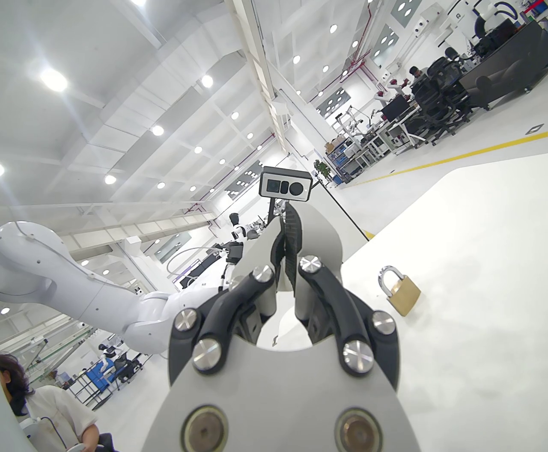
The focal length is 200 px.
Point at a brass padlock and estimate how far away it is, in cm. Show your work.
Pixel: (400, 292)
Edge pixels: (387, 298), (409, 278)
Size in the image = sqrt((409 - 387)^2 + (298 - 278)^2) = 30 px
Physical size ≈ 4.2 cm
Distance = focal length * physical size / size in the image = 200 * 4.2 / 30 = 28.0 cm
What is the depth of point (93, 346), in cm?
409.7
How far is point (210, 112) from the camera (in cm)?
417.8
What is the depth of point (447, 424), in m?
0.140
